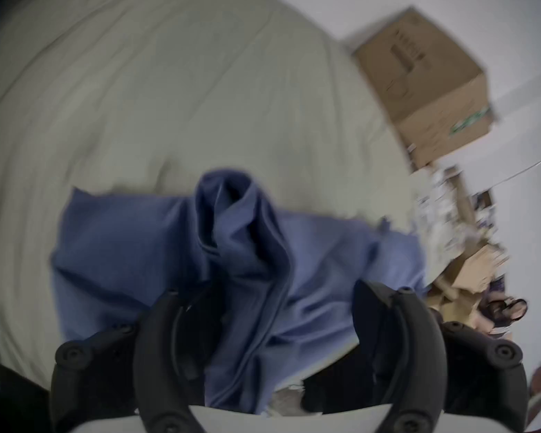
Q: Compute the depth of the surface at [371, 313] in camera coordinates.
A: approx. 3.3 inches
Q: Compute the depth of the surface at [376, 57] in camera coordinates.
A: approx. 26.1 inches
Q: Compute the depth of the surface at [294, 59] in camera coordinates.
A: approx. 11.3 inches
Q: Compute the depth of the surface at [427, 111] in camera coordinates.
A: approx. 20.4 inches
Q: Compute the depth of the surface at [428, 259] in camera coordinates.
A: approx. 18.9 inches
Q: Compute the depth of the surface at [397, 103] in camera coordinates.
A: approx. 23.7 inches
